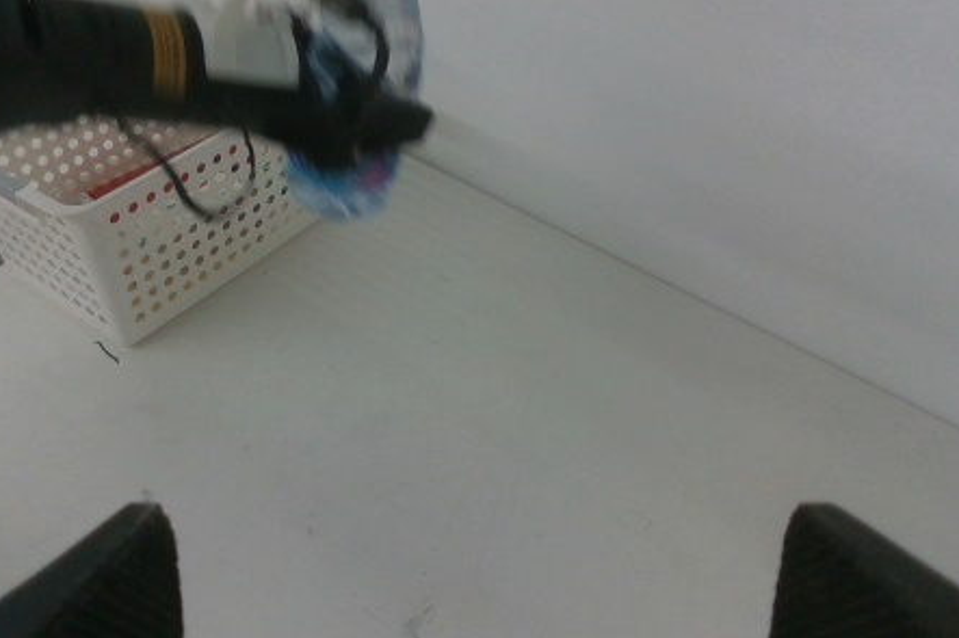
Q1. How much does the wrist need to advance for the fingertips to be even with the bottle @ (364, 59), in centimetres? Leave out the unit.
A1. 39.2

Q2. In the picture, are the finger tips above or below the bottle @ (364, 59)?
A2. below

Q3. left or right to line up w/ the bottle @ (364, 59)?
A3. left

